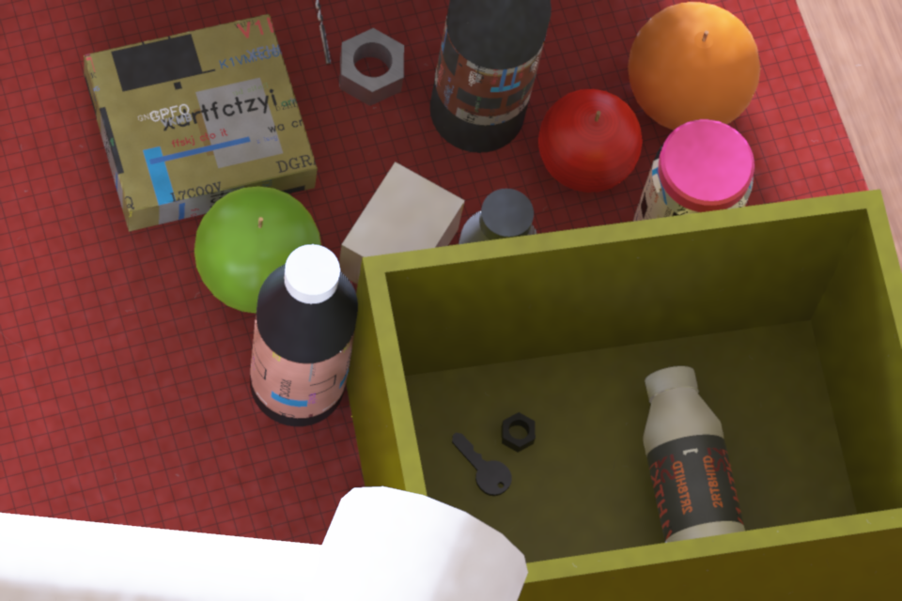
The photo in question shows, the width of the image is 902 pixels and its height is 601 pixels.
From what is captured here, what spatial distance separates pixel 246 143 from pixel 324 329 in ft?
0.651

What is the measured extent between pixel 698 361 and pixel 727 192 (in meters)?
0.124

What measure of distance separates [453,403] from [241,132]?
0.210m

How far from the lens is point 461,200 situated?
1998 millimetres

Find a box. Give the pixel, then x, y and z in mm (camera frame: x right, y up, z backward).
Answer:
(198,120), at (-154, 110, -2017)

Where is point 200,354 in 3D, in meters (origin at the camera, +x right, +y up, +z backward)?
(-0.151, -0.032, -1.990)

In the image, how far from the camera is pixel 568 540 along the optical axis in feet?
6.439

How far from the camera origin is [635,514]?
197.3 cm

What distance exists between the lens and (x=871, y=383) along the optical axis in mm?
1917

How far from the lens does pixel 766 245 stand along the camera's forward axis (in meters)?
1.904

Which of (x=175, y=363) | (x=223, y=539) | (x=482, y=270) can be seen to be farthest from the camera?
(x=175, y=363)

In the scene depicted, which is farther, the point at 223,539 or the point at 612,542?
the point at 612,542

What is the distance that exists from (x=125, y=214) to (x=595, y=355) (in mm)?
298

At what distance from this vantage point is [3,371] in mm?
1975

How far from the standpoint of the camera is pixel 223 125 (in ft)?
6.618

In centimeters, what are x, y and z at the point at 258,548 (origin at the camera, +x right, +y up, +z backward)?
(-9.4, -12.1, -161.7)

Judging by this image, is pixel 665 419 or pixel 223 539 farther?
pixel 665 419

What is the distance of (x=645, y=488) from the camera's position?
6.495 feet
